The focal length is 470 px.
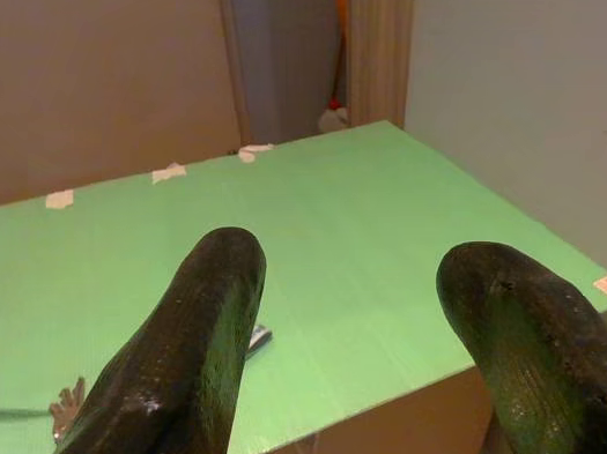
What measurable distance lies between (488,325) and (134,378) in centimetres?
5.8

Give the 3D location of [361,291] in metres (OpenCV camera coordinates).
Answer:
(0.051, 0.058, 0.416)

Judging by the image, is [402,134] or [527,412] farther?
[402,134]

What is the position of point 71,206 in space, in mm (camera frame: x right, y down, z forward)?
(-289, -26, 596)

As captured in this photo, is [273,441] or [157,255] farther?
[157,255]

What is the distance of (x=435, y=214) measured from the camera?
0.511 meters

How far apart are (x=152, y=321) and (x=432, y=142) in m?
0.627

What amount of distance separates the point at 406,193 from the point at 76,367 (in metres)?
0.381

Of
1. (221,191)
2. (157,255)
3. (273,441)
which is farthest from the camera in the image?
(221,191)

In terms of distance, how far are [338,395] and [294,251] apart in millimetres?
177

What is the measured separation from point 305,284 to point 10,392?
0.797 feet

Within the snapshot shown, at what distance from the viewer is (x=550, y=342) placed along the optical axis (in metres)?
0.064

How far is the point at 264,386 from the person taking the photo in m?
0.342

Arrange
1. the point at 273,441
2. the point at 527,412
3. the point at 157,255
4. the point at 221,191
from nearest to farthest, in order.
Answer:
the point at 527,412, the point at 273,441, the point at 157,255, the point at 221,191

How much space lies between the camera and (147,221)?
0.550 meters

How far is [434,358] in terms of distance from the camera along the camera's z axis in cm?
34.6

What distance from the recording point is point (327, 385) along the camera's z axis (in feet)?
1.103

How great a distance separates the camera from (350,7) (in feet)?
3.428

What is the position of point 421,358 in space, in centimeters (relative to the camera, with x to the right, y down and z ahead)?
(8.8, 9.9, 34.8)

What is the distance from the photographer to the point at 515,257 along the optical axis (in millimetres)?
83

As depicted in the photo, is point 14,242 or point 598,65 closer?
point 598,65

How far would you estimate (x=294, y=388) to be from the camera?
0.337 metres

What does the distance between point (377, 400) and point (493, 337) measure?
265mm
